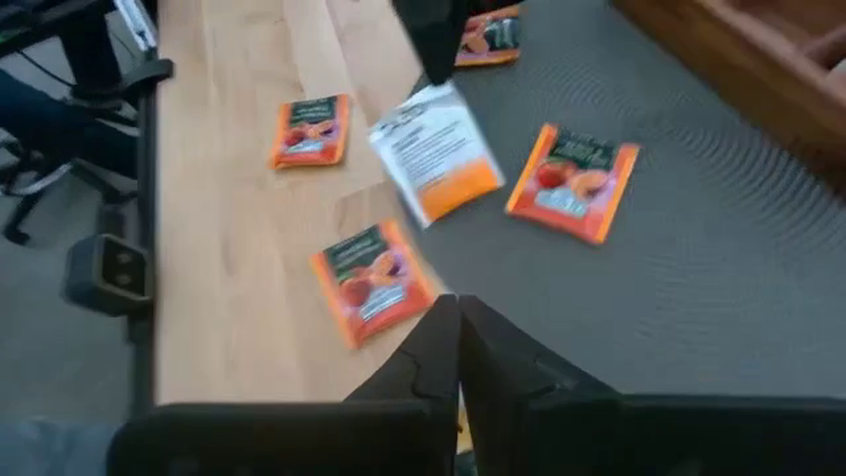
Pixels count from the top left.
If the image were rotated by four quarter turns, would the orange-red sachet at (576, 172) sit on the right or left?
right

If someone pokes the right side of the orange sachet at (377, 288) from the camera's perspective, does it slide farther or closer with respect to the orange-red sachet at (576, 172)?
farther

